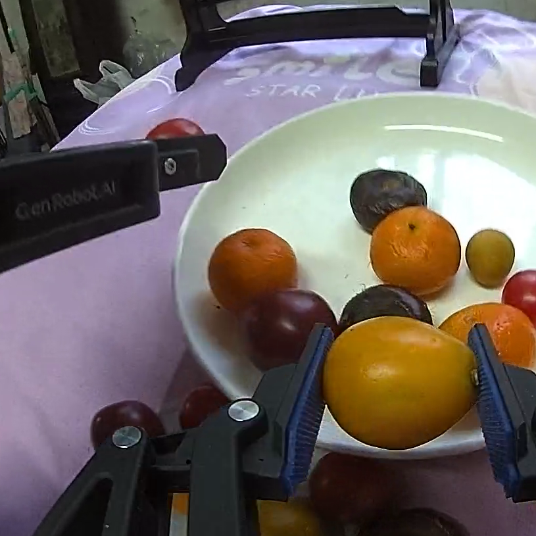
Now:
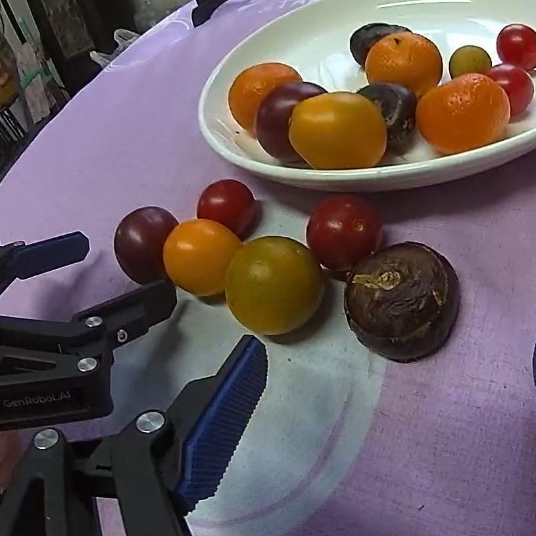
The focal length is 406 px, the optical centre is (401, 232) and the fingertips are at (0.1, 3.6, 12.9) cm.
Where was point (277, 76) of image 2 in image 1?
[266, 261]
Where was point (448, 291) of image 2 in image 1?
out of view
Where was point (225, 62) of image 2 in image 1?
[205, 196]
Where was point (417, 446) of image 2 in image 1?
out of view
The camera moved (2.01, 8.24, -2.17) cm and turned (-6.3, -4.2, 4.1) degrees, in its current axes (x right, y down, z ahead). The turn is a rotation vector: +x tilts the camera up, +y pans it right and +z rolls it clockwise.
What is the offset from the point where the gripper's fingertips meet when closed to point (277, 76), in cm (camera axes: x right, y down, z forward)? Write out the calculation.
Match in image 1: (266, 261)
Lens distortion: too large to triangulate
Depth by eye ~ 20.5 cm
Right of the camera ~ -6.9 cm
Down from the camera ~ -8.6 cm
From the fingertips = (right, down, depth) - fingertips = (-6.9, -8.6, 20.5) - (0.1, 3.6, 12.9) = (-7.0, -12.2, 7.6) cm
Between the fingers? no
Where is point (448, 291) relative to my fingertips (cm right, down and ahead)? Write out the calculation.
Match in image 1: out of view, so can't triangulate
Depth by eye ~ 13.7 cm
Right of the camera = (x - centre x) * depth / focal length = (448 - 401) * 13.7 / 406 = 1.6 cm
Down from the camera = (y - centre y) * depth / focal length = (291 - 232) * 13.7 / 406 = 2.0 cm
From the fingertips = (right, down, depth) - fingertips = (1.6, 2.0, 13.7) - (0.1, 3.6, 12.9) = (1.5, -1.6, 0.8) cm
Between the fingers? maybe
